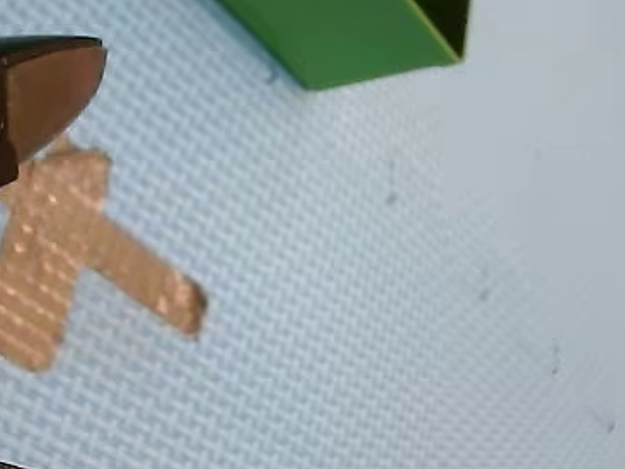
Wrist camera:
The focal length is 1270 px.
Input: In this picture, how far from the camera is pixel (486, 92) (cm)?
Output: 41.0 cm.
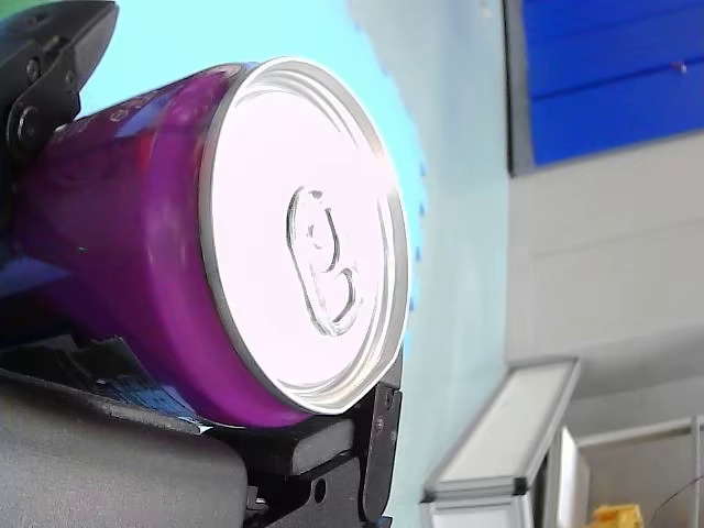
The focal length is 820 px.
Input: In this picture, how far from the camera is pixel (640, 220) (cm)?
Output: 150.0 cm.
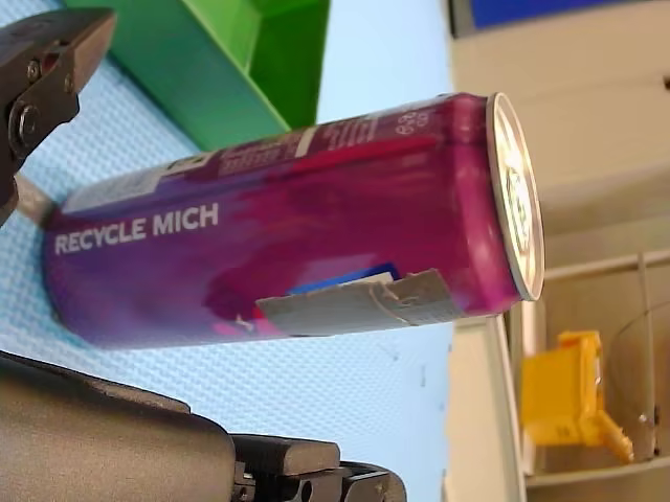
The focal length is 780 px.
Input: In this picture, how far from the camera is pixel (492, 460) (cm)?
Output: 122.7 cm.
